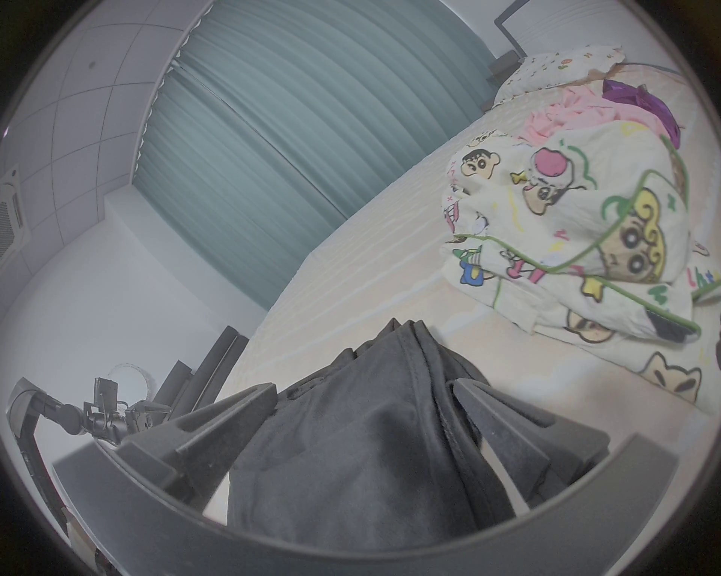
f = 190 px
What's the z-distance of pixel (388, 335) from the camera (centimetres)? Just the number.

16.7

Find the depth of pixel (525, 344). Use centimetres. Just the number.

10.4

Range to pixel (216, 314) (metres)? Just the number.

1.891

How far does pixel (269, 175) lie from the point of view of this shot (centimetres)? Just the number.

140.0

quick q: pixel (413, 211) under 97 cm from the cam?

Yes.

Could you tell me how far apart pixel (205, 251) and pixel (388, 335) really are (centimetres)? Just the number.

262.5

